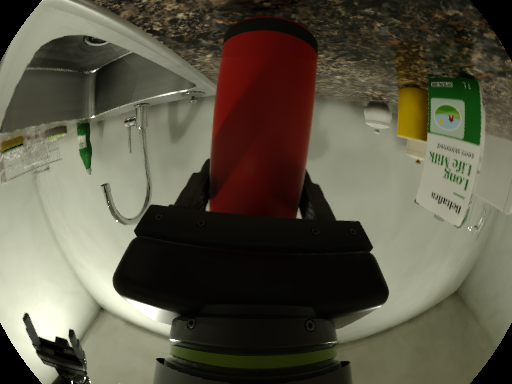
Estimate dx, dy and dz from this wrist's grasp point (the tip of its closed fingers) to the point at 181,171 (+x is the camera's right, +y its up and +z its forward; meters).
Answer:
(-0.261, 0.052, 0.404)

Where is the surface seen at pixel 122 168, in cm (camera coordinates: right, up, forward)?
(-55.8, 9.8, 56.9)

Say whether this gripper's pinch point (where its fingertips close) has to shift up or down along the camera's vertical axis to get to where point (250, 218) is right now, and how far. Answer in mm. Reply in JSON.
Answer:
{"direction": "down", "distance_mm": 32}

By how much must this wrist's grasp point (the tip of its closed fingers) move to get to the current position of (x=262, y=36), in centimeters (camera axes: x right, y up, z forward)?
(0.4, 7.5, -8.8)

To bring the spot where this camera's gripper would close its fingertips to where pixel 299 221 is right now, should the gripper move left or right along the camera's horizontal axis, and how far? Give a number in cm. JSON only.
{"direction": "right", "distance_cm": 2.0}

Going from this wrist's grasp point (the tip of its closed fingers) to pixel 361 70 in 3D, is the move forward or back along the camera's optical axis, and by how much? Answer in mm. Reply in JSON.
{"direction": "forward", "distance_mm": 25}

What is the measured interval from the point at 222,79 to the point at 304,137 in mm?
67

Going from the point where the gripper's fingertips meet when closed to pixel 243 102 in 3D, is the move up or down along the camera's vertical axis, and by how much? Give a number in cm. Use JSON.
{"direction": "up", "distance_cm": 3.2}

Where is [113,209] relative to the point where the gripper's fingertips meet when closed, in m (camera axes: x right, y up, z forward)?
(-0.360, -0.064, 0.170)

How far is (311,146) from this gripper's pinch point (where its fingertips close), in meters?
0.42

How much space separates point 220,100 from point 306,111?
2.21 inches

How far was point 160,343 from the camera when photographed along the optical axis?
1.11 meters

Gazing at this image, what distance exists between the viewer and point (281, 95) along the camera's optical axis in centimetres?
8.8

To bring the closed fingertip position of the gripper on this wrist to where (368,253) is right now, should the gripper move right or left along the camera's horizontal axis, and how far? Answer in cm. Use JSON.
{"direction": "right", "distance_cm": 5.1}

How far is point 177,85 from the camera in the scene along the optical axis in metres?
0.35

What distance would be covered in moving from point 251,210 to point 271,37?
11.1 cm

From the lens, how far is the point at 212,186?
12.1 centimetres

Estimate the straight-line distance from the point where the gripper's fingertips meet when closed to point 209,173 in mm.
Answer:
48

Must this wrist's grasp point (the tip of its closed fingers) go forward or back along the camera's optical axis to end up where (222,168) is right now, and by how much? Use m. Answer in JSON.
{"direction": "back", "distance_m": 0.054}

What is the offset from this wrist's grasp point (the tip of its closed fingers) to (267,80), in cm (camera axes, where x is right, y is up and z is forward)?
(0.7, 4.4, -7.8)
